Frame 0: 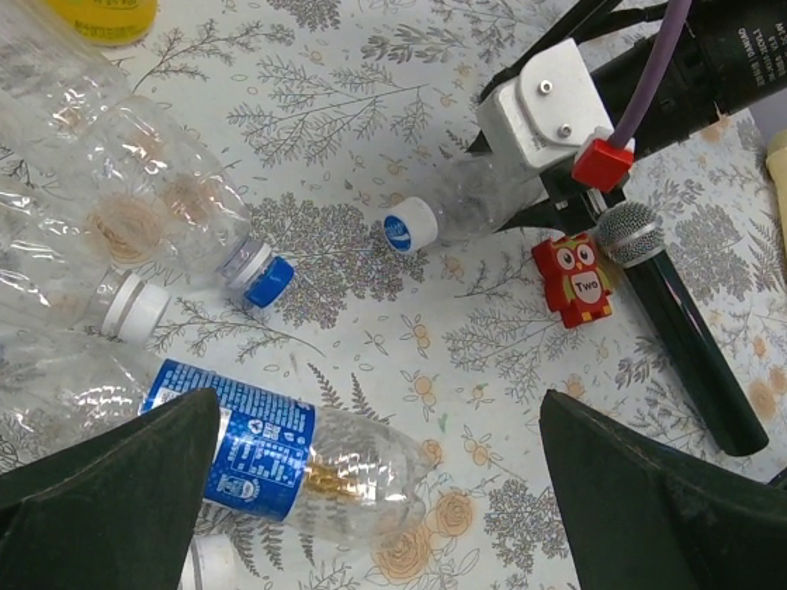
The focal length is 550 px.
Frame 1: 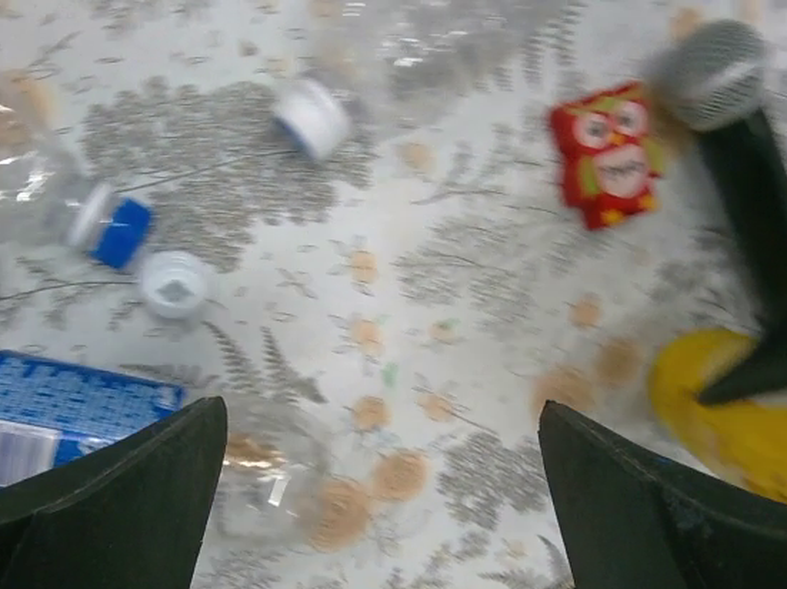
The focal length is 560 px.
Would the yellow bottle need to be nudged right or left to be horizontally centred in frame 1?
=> left
